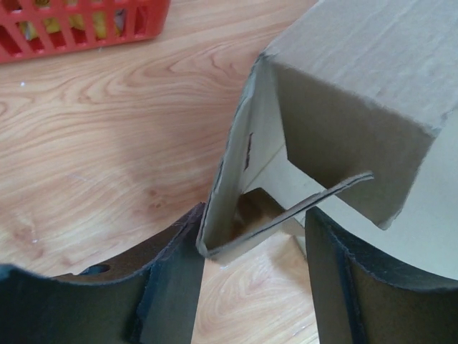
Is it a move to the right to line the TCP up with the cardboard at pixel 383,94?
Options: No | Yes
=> Yes
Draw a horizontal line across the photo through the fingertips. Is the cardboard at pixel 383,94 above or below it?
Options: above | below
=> above
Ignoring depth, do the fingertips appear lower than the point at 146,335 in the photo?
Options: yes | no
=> no
